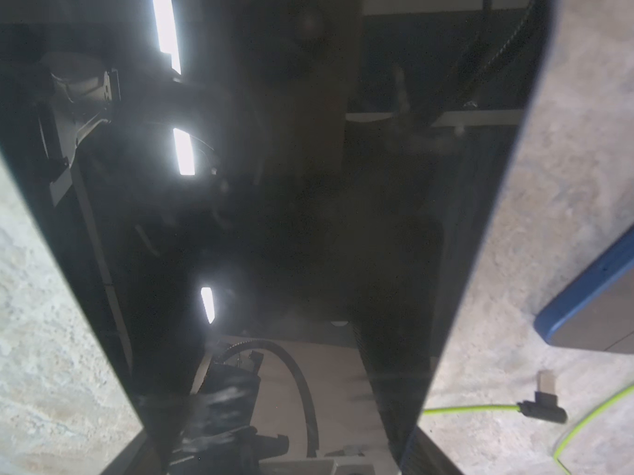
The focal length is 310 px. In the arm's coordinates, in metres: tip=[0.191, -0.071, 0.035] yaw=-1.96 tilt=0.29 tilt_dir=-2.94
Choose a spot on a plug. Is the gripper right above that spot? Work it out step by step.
Plug: pixel (544, 408)
Spot straight below the gripper: (274, 354)
Offset right in the image ≈ 0.123 m
Offset up in the image ≈ -0.048 m
Image right, in the arm's axes = (cos(yaw), sin(yaw)) = (cos(-1.96), sin(-1.96)) = (-0.379, -0.925)
Image up, in the arm's axes = (-sin(yaw), cos(yaw)) = (0.925, -0.379)
Move = offset right × image right + offset up × image up = 0.123 × (-0.379, -0.925) + (-0.048) × (0.925, -0.379) = (-0.091, -0.096) m
New position = tip + move = (0.191, -0.071) + (-0.091, -0.096) = (0.100, -0.167) m
Distance to move = √((-0.091)² + (-0.096)²) = 0.132 m
Lined up (within 0.02 m)? 0.132 ≥ 0.02, so no
